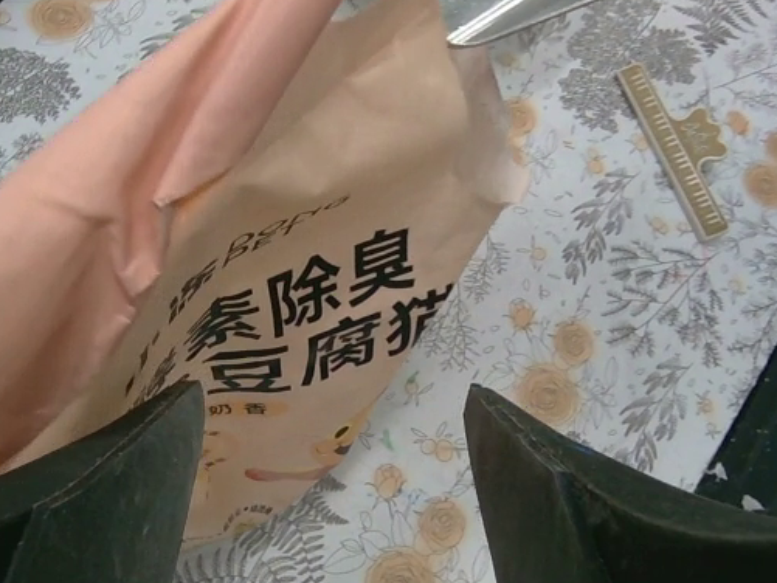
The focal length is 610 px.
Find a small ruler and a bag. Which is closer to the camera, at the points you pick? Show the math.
Small ruler: pixel (684, 143), depth ≈ 44.5 cm
Bag: pixel (315, 251), depth ≈ 17.0 cm
Comparison: 17.0 < 44.5
Closer to the camera: bag
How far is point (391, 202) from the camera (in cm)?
17.1
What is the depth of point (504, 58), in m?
0.46
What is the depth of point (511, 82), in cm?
45.2
